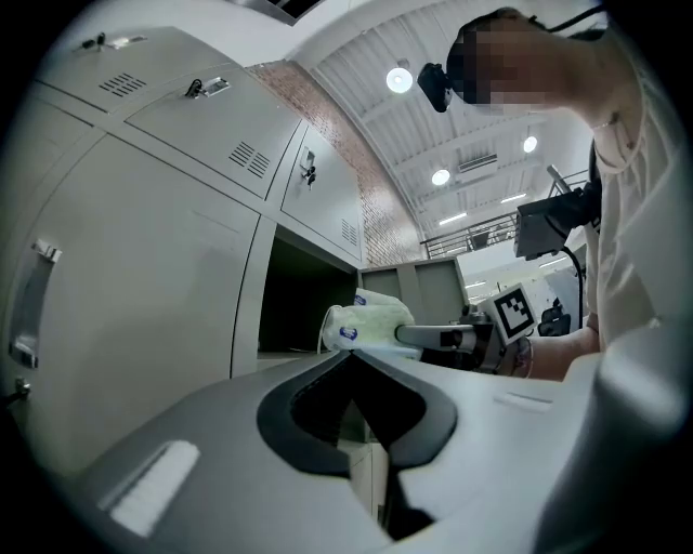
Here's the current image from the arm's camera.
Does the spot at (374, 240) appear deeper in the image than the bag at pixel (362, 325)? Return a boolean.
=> true
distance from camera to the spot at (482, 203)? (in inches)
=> roughly 179.9 inches
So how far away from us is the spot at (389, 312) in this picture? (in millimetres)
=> roughly 231 millimetres
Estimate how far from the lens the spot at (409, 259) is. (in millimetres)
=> roughly 3039 millimetres
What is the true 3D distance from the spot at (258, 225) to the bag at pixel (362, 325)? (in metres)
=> roughly 0.208 metres
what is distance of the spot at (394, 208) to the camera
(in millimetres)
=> roughly 3168 millimetres
